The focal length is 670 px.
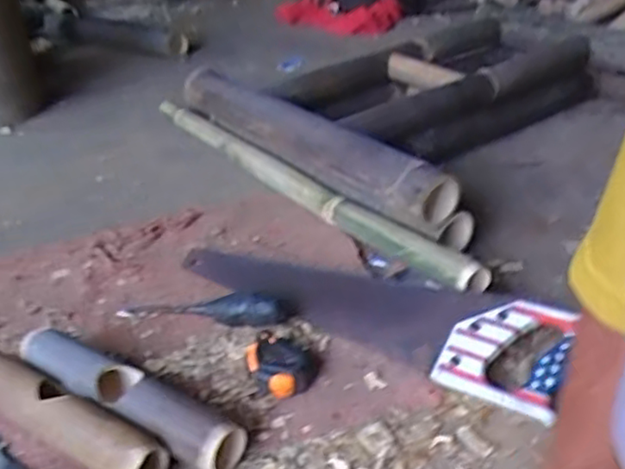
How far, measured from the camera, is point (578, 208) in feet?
2.96

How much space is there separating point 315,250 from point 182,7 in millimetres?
1500

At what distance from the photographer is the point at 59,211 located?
1.12 metres

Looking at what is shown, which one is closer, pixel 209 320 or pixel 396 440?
pixel 396 440

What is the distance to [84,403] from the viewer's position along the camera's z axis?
25.03 inches

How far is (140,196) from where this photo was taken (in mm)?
1131

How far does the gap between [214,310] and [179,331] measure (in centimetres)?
4.5

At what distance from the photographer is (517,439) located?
0.61 meters

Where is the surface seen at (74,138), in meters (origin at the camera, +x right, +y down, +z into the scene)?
(-0.448, -0.181, 1.275)

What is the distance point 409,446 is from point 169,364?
27.5 cm

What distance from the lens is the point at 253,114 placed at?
1.01 metres

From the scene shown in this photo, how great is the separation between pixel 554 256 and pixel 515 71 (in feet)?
1.12

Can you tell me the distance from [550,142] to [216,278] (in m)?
0.58

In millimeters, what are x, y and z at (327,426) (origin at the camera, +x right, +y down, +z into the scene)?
(14, 185, 646)

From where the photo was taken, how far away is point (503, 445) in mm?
607

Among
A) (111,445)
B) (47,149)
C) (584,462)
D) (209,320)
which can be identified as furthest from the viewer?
(47,149)

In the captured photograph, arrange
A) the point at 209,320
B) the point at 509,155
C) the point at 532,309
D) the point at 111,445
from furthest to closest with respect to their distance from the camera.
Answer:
the point at 509,155 > the point at 209,320 > the point at 532,309 > the point at 111,445

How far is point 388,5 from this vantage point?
5.108ft

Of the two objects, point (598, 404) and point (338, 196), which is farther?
point (338, 196)

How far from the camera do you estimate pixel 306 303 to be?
0.78 m

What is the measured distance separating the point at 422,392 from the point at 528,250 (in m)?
0.28

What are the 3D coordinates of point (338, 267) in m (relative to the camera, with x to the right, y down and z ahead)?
(0.033, 0.042, 0.842)

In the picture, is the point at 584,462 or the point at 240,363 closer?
the point at 584,462
